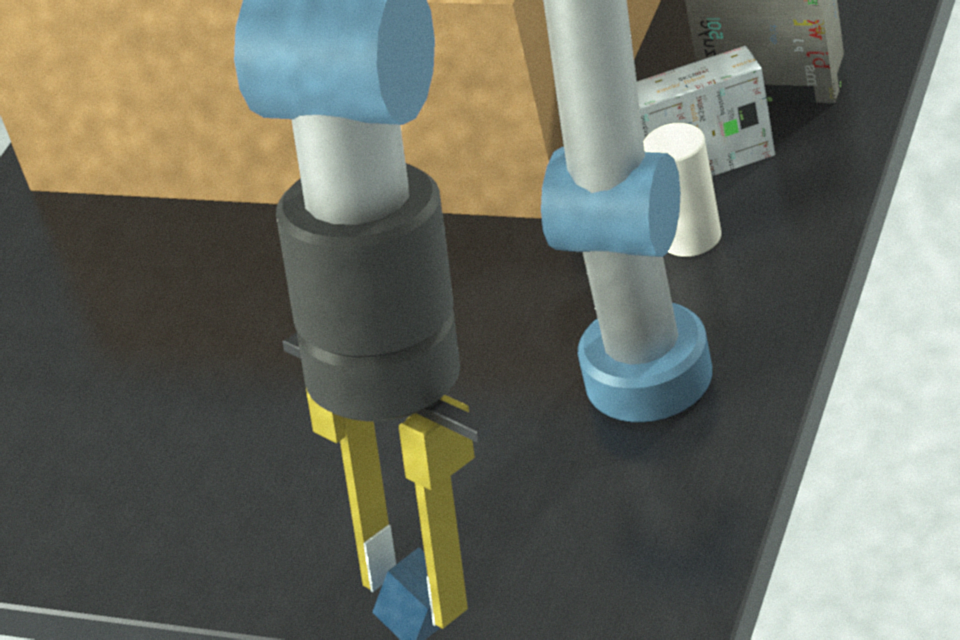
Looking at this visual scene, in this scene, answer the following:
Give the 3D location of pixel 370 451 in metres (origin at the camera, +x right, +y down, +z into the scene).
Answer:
(-0.050, 0.061, 1.141)

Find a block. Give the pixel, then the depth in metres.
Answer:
(407, 599), 1.153 metres

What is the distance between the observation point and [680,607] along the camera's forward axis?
4.395 ft

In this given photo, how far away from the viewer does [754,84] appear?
1.577 metres

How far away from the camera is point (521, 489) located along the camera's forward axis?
1.432m

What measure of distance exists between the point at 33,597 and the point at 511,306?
1.135 feet

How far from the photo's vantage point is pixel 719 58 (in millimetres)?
1586

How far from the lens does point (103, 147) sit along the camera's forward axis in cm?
170.2

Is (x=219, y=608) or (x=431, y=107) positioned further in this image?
(x=431, y=107)

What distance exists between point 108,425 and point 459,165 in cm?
28.1

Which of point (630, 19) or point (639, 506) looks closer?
point (639, 506)

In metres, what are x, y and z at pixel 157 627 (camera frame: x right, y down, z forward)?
(-0.183, 0.175, 1.410)

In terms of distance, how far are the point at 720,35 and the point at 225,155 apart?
0.341m

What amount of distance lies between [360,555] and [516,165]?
1.575 feet

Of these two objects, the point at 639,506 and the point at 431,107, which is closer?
the point at 639,506

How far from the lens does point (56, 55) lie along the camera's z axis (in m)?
1.656

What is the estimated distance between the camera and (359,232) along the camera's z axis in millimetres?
1021

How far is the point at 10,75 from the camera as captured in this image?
1.683 metres
